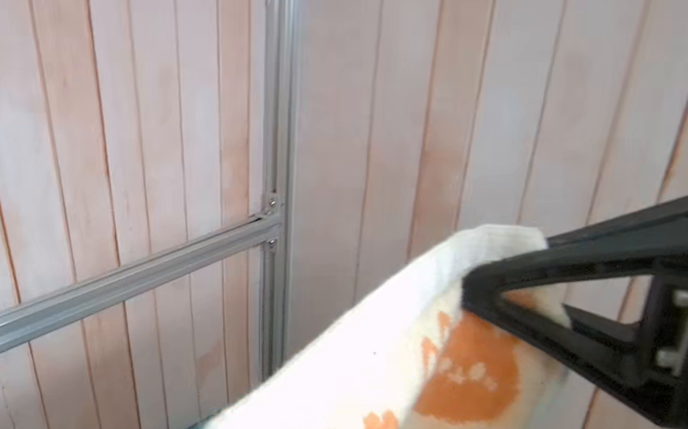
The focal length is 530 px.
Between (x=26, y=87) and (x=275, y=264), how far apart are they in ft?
1.52

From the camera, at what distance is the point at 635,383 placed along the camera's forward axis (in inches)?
8.62

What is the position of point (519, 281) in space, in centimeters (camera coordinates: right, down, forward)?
(6.4, 2.6, 22.9)

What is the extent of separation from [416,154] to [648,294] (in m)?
0.55

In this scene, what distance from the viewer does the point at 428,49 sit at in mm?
727

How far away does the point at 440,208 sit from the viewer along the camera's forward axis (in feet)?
2.47

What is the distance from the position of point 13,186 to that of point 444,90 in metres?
0.51

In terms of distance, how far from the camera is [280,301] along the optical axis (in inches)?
35.13

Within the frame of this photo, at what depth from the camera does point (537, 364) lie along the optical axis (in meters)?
0.25

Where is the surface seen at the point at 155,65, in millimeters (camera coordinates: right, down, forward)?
(-229, -169, 643)

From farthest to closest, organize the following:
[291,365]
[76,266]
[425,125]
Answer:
[425,125]
[76,266]
[291,365]

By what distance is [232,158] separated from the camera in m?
0.78

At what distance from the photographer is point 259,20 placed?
777 millimetres

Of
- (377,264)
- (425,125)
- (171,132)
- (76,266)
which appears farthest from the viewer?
(377,264)

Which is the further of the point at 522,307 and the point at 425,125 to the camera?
the point at 425,125

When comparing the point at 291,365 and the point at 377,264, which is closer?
the point at 291,365

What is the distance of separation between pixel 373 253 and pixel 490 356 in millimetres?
563

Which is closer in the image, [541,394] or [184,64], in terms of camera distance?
[541,394]

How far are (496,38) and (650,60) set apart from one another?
0.462 feet

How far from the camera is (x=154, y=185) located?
0.67 meters

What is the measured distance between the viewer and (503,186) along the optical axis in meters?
0.71

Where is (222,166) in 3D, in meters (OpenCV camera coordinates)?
(-0.176, -0.065, 0.764)

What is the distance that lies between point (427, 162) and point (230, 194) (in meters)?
0.27
